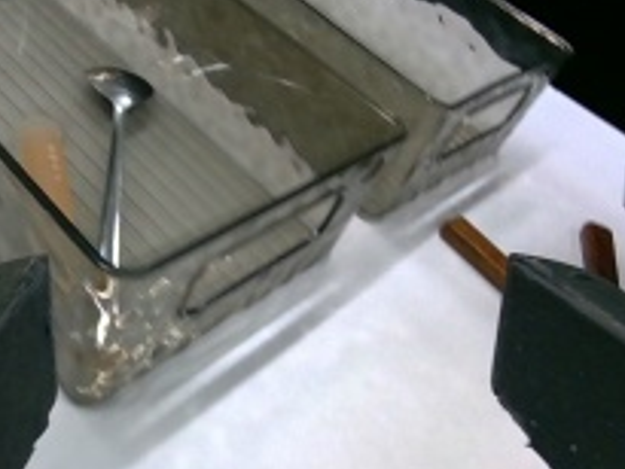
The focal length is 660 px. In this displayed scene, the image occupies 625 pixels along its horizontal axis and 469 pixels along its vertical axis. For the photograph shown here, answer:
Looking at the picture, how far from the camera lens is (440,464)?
0.870ft

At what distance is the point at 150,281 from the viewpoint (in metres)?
0.18

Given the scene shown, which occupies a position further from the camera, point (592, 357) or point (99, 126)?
point (99, 126)

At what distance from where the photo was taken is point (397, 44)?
474 millimetres

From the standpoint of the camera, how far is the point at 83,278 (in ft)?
0.59

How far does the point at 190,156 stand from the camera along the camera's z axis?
33.2 centimetres

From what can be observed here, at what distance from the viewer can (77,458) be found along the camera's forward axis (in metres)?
0.21

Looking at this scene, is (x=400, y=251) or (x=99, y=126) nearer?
(x=99, y=126)

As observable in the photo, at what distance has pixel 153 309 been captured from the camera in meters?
0.20

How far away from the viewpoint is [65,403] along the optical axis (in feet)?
0.72

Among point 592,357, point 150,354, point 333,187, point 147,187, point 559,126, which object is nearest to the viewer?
point 592,357

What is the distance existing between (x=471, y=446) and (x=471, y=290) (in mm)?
90

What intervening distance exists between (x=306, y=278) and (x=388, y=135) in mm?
75

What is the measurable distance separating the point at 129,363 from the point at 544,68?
288 mm

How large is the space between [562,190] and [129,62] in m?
0.28

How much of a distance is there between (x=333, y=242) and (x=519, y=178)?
18.1 centimetres

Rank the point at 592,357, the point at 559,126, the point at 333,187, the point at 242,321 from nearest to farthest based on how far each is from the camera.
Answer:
the point at 592,357
the point at 333,187
the point at 242,321
the point at 559,126

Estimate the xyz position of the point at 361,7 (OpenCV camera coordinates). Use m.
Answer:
(0.033, -0.161, 0.482)

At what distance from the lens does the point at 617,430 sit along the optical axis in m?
0.08

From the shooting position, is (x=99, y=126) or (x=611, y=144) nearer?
(x=99, y=126)

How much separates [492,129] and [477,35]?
7.8 cm

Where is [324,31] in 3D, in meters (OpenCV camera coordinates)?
(0.005, -0.097, 0.322)

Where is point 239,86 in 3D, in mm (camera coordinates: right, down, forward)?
(-37, -72, 323)
